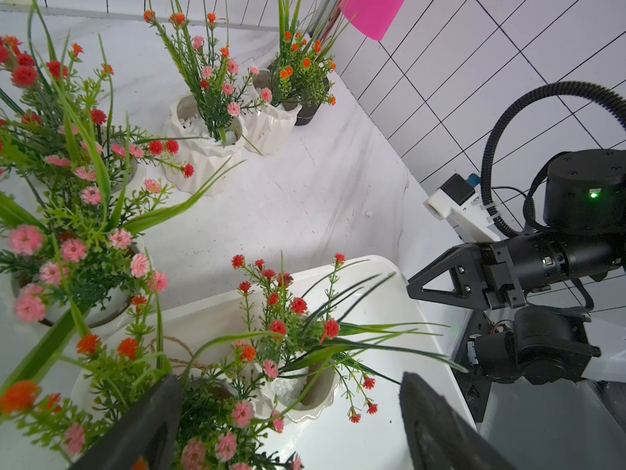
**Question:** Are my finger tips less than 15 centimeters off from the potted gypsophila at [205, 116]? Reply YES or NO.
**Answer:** NO.

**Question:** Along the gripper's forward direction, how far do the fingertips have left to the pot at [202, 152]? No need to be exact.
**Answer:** Roughly 22 centimeters.

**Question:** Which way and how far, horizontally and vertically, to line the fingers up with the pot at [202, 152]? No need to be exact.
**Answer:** 8 centimeters to the left, then 4 centimeters up.

